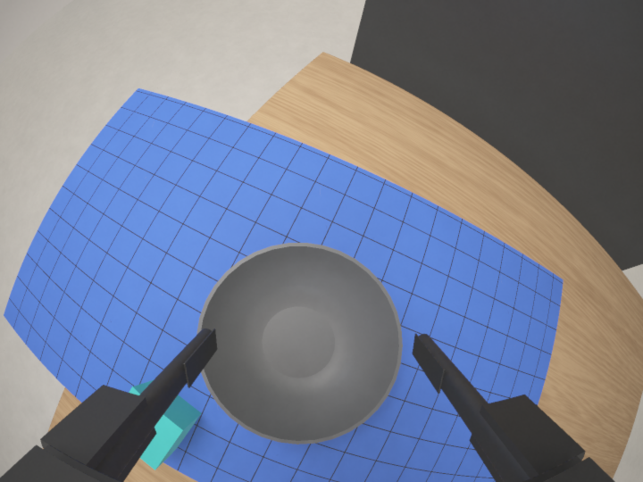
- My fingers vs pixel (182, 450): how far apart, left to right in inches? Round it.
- 5 in to the left
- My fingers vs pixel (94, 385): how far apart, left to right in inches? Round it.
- 9 in to the left
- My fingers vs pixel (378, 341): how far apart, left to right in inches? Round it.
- 2 in to the right
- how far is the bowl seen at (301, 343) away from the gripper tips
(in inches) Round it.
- 5 in
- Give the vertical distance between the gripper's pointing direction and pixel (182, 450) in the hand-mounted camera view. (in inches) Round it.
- 6 in down
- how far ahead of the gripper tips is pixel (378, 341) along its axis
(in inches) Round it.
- 4 in
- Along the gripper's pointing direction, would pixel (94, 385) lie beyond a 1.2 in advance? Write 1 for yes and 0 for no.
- 1
